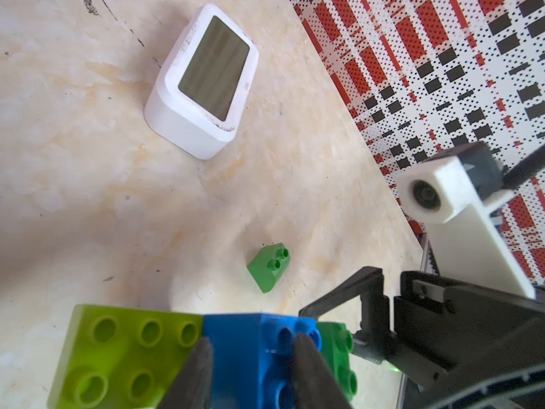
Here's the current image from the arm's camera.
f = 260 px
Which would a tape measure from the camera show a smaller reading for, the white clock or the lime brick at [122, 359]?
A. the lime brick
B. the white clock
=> A
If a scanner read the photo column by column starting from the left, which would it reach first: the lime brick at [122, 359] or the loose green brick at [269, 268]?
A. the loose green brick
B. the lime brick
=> B
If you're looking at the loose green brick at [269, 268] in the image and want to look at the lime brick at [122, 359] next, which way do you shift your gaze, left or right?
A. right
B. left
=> B
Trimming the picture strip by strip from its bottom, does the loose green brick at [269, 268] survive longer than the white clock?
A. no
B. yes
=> A
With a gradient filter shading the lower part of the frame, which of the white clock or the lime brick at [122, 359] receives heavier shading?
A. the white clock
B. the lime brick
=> B
